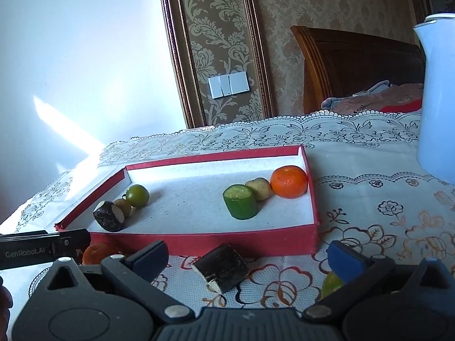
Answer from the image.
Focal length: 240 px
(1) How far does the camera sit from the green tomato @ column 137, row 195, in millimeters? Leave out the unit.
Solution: 315
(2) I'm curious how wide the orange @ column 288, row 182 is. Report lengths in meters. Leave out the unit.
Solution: 0.043
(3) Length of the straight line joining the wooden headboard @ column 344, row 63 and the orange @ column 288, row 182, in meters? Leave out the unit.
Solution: 1.208
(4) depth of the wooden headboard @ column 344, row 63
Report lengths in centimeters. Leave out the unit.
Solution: 115.1
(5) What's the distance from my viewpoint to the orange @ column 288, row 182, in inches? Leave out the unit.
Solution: 10.6
